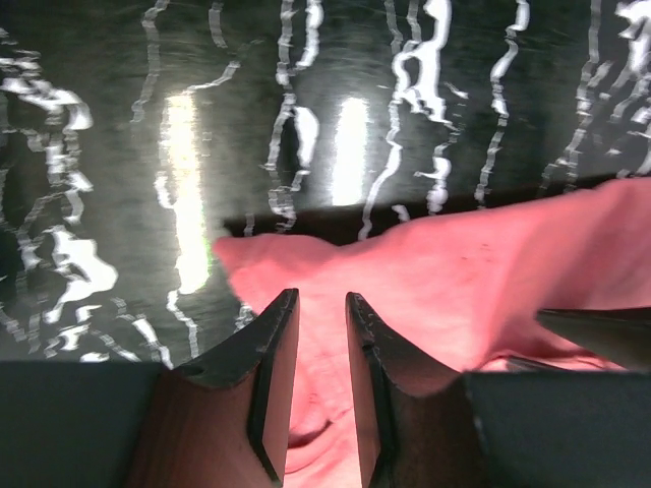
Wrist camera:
Compute the depth of the point at (261, 211) in camera coordinates. I need it in inches.
=> around 7.7 inches
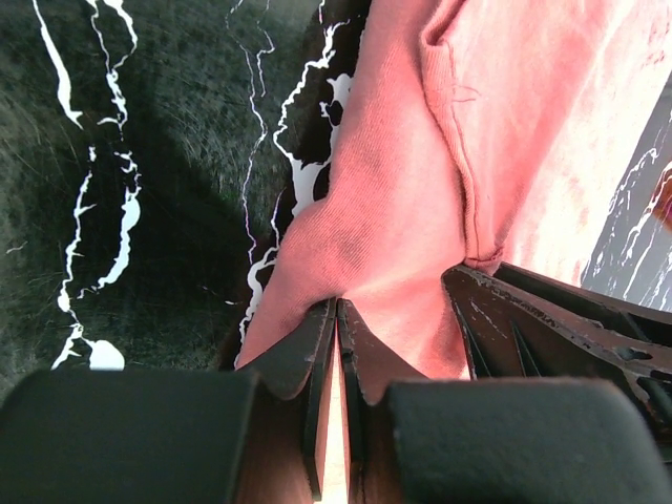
Compute the depth of the point at (45, 333) in camera coordinates. I need it in inches.
=> around 4.0 inches
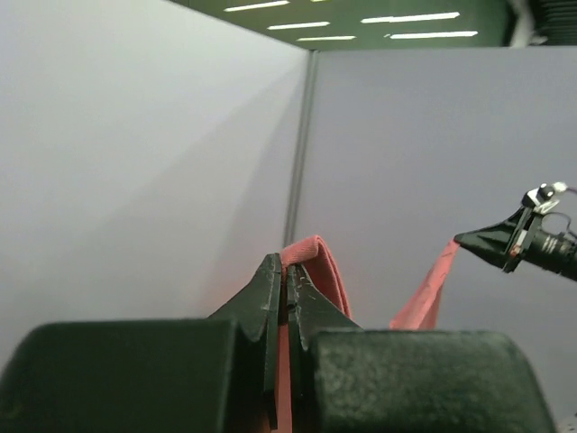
Compute the depth of the point at (107, 154) in camera coordinates. I need it in inches.
=> around 29.6 inches
